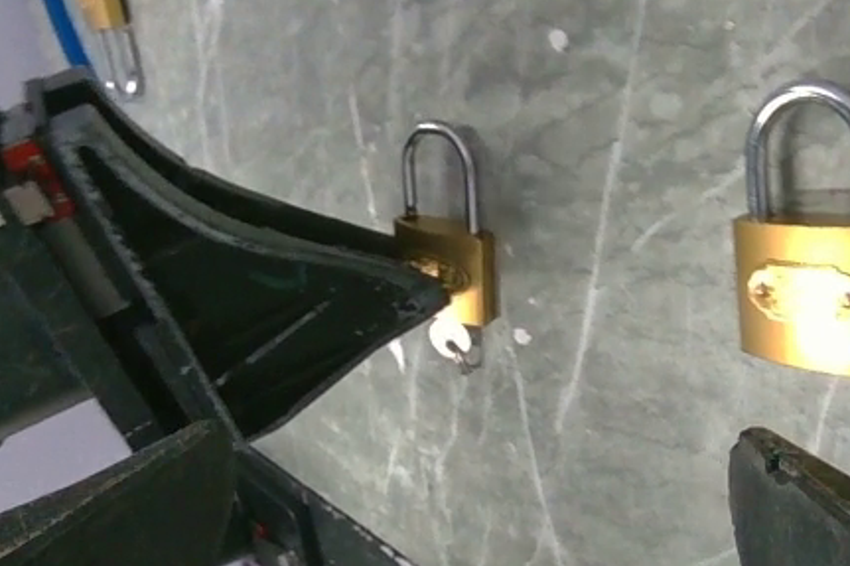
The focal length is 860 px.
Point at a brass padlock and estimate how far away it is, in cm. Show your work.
Pixel: (823, 326)
Edges: (814, 81), (823, 371)
Span in the image = sqrt((823 - 814)^2 + (371 - 81)^2) = 290 px
Real span: about 5.7 cm
Depth = focal length * real span / span in the image = 860 * 5.7 / 290 = 16.9 cm
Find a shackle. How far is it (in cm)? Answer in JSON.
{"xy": [805, 91], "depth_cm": 16.4}
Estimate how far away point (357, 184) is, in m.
0.335
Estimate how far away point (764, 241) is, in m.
0.179
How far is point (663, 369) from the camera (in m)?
0.231
